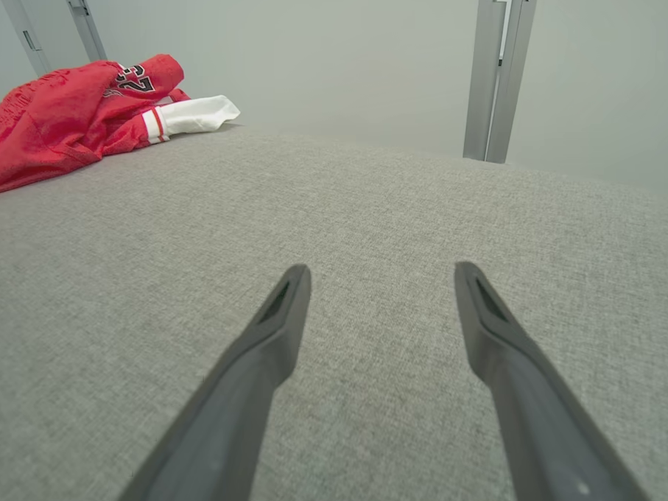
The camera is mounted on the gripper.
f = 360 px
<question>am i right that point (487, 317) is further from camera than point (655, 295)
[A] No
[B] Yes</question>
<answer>[A]</answer>
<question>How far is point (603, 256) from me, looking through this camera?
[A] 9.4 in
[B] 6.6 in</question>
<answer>[B]</answer>
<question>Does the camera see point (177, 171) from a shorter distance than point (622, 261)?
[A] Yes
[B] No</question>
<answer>[B]</answer>
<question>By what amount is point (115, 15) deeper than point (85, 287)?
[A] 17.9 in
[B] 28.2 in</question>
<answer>[B]</answer>
